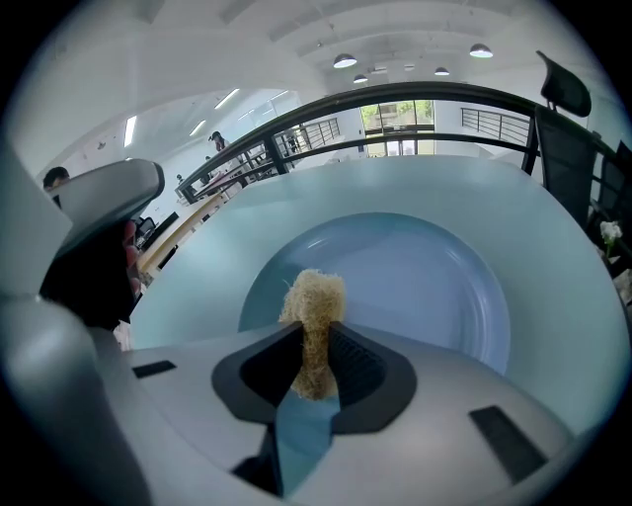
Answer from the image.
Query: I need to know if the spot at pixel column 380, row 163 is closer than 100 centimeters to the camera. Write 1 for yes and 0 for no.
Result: 1
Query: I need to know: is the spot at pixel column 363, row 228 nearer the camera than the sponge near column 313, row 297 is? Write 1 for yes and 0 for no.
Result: 0
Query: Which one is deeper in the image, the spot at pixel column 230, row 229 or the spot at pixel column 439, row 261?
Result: spot at pixel column 230, row 229
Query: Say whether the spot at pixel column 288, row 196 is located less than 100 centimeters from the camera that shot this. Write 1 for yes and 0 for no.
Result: 1
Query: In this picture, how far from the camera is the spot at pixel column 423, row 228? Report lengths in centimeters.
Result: 15.5
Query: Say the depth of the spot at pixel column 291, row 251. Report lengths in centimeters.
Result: 20.7
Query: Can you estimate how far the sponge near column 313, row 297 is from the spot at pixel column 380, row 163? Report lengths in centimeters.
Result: 50.7
